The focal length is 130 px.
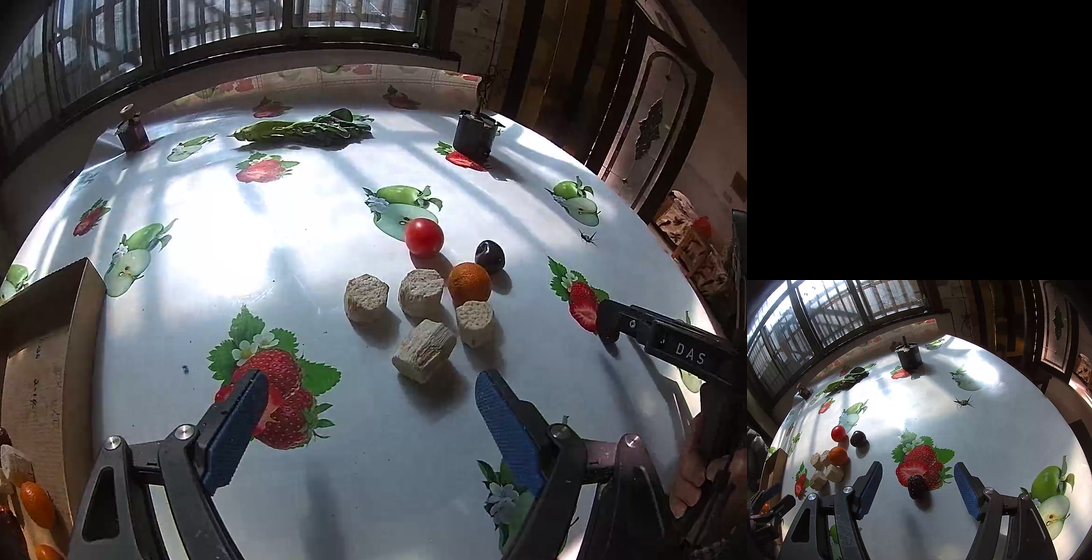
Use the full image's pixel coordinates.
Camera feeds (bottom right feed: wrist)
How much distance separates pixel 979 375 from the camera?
0.204 meters

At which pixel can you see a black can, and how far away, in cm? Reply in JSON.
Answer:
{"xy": [910, 355], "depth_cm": 28.0}

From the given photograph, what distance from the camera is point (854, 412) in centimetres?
25.4

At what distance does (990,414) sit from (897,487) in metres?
0.152

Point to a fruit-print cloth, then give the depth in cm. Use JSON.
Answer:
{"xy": [984, 431], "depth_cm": 15.1}

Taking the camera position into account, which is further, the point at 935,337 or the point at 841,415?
the point at 935,337

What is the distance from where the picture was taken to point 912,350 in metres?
0.275

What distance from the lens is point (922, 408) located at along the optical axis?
0.206m

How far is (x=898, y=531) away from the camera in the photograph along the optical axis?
0.105m

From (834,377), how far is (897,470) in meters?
0.564

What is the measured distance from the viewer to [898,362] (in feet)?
1.181

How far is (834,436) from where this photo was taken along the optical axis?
195mm

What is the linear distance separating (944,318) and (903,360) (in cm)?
102.3

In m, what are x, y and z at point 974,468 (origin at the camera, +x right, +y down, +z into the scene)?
(0.061, 0.043, 0.127)

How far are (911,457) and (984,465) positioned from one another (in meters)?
0.085

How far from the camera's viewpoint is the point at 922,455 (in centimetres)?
15.5

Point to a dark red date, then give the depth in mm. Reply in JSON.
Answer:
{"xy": [917, 486], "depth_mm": 118}

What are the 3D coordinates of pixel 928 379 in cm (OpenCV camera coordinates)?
(2.2, -9.9, 25.5)

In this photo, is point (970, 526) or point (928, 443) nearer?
point (970, 526)

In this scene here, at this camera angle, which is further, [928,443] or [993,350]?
[993,350]
